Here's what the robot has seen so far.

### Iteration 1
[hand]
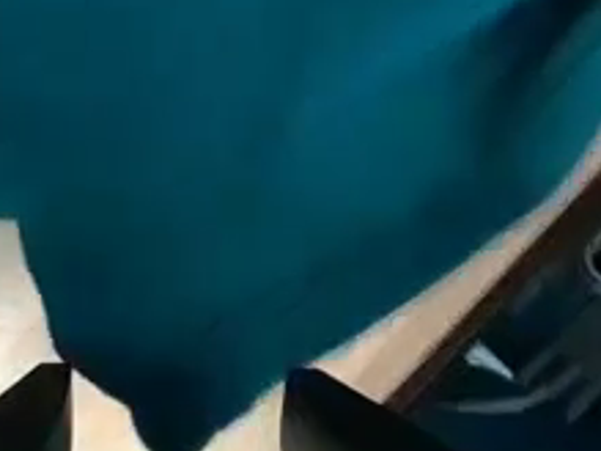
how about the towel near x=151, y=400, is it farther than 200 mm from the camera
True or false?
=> false
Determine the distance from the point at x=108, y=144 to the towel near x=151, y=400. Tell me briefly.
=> 43 mm or so.
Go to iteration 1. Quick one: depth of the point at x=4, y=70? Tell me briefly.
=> Approximately 103 mm.
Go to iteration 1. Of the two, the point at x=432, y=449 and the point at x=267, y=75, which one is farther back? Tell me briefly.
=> The point at x=267, y=75.

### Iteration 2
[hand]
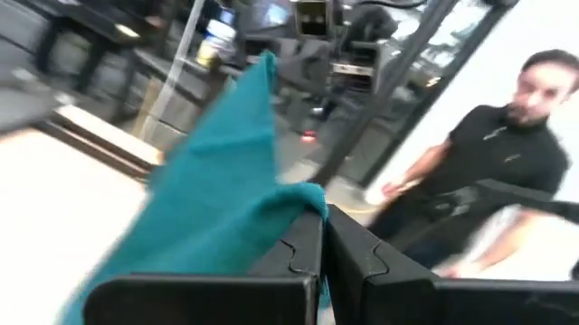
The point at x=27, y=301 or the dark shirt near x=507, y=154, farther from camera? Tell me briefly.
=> The dark shirt near x=507, y=154, by depth.

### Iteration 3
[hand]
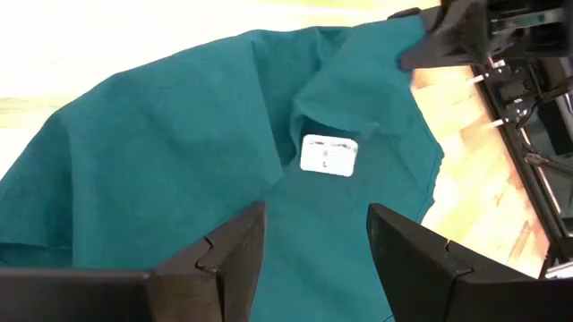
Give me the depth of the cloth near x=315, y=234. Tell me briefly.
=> Estimated at 263 mm.
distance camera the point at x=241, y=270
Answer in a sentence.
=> That's 73 mm.
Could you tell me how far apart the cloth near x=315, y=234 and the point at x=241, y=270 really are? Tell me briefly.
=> Around 198 mm, point to point.
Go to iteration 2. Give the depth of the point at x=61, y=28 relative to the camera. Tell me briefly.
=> 2046 mm.

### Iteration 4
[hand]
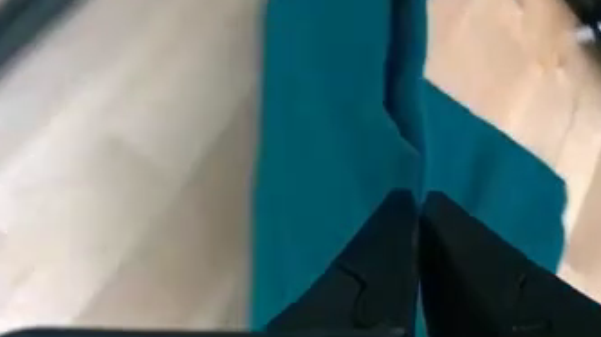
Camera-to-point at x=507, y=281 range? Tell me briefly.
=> Close to 69 mm.
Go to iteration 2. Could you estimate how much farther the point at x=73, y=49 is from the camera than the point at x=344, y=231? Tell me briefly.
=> 2044 mm more distance.
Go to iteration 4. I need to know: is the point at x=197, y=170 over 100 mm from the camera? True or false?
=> true
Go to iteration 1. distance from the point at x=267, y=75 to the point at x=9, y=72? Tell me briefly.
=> Best guess: 35 mm.
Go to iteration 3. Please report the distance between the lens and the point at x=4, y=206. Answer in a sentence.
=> I'd say 150 mm.
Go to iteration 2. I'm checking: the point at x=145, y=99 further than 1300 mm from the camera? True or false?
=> true
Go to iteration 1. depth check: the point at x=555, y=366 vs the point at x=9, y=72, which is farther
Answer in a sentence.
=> It would be the point at x=555, y=366.
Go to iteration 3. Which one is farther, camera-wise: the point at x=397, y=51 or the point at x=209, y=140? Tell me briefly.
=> the point at x=397, y=51
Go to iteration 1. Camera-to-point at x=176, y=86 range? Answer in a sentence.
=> It's 115 mm away.
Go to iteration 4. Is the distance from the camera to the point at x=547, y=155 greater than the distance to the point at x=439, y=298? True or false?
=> true
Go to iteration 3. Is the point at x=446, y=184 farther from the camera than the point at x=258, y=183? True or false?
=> true
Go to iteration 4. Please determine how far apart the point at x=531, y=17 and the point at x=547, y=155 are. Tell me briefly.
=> Approximately 119 mm.
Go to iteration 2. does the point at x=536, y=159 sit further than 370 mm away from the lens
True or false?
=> true
